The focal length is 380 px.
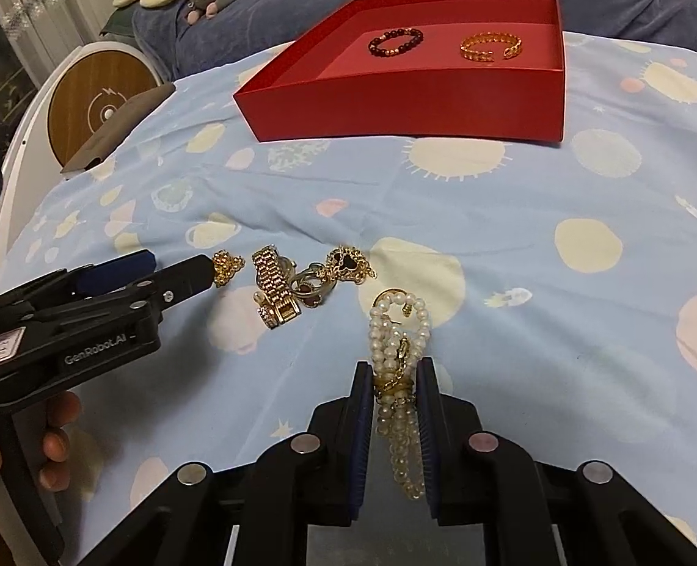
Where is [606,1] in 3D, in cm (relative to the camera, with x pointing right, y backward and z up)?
(48.6, -44.6, 55.9)

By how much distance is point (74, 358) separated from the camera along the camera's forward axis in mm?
106

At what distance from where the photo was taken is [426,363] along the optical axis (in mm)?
117

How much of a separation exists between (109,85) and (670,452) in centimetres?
140.3

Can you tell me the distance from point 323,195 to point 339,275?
61mm

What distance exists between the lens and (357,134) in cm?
25.2

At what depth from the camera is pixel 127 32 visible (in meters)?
0.966

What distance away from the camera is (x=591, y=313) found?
0.132 m

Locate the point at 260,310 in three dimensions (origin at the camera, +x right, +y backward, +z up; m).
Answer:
(-0.042, -0.175, -0.013)

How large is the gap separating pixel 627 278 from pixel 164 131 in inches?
19.02

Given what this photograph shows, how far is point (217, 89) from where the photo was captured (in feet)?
1.385

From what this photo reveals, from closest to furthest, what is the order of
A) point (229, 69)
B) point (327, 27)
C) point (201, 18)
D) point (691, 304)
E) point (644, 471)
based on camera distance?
1. point (644, 471)
2. point (691, 304)
3. point (327, 27)
4. point (229, 69)
5. point (201, 18)

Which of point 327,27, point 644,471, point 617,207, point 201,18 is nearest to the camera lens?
point 644,471

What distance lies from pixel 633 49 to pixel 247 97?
0.365 meters

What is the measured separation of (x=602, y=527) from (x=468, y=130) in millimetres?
219

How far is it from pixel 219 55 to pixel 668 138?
1157 millimetres

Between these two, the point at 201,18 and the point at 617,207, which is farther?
the point at 201,18

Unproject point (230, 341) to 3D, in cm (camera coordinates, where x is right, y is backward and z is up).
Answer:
(-6.1, -18.6, -3.0)

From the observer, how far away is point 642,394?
0.106m

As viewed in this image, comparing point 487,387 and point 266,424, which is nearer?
point 487,387

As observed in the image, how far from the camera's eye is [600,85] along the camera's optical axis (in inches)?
8.22

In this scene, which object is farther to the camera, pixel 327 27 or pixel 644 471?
pixel 327 27

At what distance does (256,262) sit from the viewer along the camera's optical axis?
204mm
